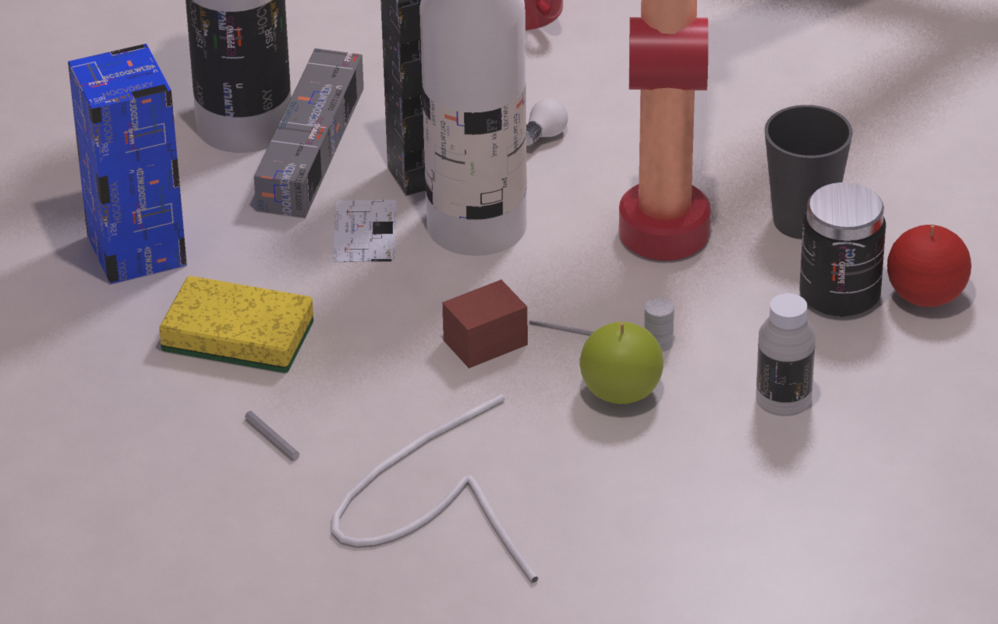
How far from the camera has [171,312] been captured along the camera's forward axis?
297.4 centimetres

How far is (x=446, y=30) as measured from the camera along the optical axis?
9.596ft

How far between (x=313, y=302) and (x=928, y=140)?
59.0cm

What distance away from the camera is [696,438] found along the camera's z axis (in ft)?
9.46

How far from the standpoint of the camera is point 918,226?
2997mm

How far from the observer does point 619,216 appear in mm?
3071

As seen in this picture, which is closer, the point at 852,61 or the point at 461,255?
the point at 461,255

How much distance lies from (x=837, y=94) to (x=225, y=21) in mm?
573

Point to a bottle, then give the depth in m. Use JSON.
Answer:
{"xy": [785, 357], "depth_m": 2.863}

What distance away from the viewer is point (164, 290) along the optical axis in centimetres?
303.9

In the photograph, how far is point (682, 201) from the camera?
3042 mm

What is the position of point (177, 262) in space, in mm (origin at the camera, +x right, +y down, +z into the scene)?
(-279, -43, 3057)

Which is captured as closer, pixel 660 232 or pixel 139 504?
pixel 139 504

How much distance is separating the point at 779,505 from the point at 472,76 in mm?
446

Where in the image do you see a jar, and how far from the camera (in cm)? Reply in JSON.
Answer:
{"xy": [843, 249], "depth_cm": 294.7}

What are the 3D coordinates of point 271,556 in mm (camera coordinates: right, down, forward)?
(-179, 193, 2784)

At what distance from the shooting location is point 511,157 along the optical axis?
301.8 cm

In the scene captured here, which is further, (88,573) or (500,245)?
(500,245)

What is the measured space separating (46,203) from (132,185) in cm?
17.3
